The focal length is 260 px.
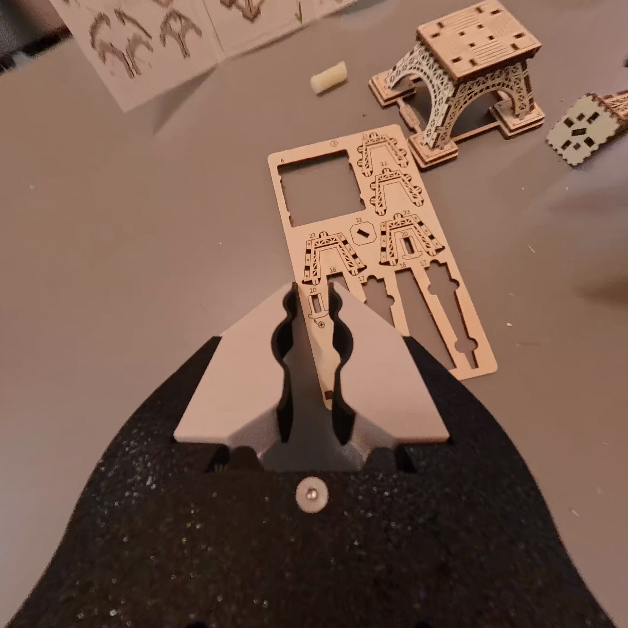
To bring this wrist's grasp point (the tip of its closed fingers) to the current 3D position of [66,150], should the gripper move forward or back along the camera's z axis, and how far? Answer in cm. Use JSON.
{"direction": "forward", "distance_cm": 5.0}

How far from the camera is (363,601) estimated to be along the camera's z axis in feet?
0.13

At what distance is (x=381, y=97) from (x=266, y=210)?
0.373 ft

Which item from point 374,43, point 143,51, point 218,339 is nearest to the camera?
point 218,339

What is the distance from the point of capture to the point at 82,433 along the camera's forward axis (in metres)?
0.15

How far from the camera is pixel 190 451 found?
61 millimetres

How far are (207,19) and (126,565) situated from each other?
0.30 m

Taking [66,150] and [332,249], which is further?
[66,150]

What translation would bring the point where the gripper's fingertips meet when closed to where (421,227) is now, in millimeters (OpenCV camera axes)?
(64, -37, 4)

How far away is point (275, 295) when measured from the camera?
4.75 inches

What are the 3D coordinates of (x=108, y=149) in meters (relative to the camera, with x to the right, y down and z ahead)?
(-0.156, -0.124, 0.199)

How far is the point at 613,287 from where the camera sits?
5.54 inches

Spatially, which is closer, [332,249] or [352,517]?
[352,517]

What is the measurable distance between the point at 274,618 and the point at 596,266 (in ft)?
0.67

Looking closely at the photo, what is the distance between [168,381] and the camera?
0.08 m

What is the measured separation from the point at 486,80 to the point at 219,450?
0.22 metres

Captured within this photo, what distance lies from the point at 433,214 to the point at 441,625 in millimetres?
169

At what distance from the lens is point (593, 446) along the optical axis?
0.12 meters

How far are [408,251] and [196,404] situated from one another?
137 mm

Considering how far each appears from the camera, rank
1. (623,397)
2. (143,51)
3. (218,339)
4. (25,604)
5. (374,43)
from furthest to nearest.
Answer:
(374,43) → (143,51) → (623,397) → (218,339) → (25,604)

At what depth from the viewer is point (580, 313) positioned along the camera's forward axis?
0.14 m

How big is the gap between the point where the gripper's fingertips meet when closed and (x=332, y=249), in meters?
0.03

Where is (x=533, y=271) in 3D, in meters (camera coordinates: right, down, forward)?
(0.123, -0.023, 0.147)

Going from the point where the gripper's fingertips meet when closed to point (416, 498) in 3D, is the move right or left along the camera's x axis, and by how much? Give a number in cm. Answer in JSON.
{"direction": "right", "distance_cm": 1.9}

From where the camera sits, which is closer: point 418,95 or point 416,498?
point 416,498

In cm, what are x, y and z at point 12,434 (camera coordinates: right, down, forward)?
(-17.3, 6.9, 15.1)

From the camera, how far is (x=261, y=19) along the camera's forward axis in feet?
0.66
